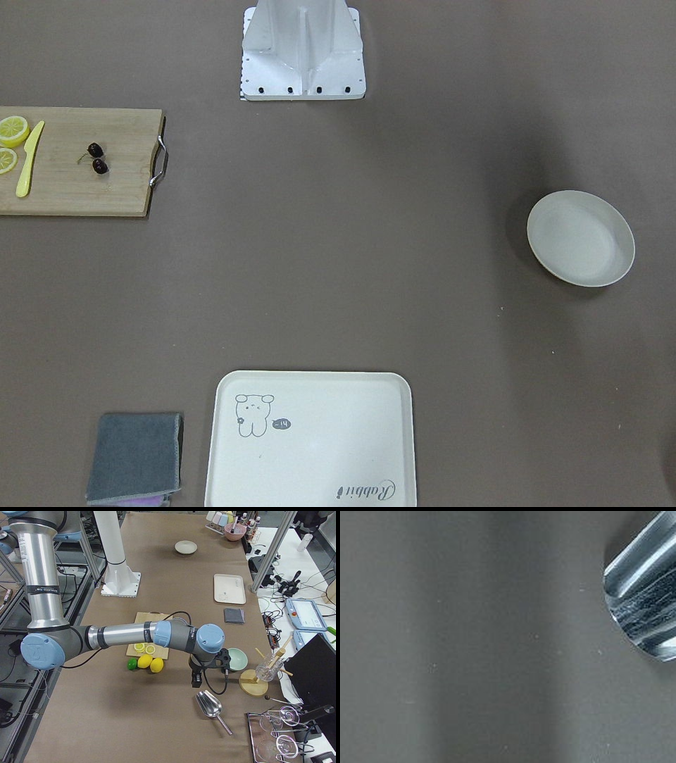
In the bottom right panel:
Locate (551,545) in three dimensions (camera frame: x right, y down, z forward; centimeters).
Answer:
(2.9, -6.1, 39.0)

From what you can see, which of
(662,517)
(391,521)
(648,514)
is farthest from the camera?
(391,521)

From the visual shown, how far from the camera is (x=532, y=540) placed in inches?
15.46

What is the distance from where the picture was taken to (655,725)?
0.389 m

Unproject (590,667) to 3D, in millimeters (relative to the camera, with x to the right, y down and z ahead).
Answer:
(56, 21, 394)

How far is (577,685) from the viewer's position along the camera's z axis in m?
0.397

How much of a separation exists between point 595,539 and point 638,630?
0.067 metres

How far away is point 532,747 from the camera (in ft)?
1.338

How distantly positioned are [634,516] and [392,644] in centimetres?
18.9

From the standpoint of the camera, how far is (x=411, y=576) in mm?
412

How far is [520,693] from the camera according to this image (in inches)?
15.97

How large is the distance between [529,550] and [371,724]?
167 mm

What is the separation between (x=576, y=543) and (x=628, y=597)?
0.168 feet

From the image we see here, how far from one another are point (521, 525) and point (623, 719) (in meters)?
0.148

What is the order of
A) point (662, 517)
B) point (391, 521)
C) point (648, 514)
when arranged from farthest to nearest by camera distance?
point (391, 521)
point (648, 514)
point (662, 517)

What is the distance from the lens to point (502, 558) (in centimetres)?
39.8

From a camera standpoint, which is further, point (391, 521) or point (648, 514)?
point (391, 521)

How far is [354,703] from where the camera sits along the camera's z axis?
0.431 meters

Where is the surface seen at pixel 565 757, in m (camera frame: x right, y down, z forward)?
(0.039, 0.082, 0.404)

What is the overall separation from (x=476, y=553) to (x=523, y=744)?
0.135m

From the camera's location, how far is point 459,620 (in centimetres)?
40.9
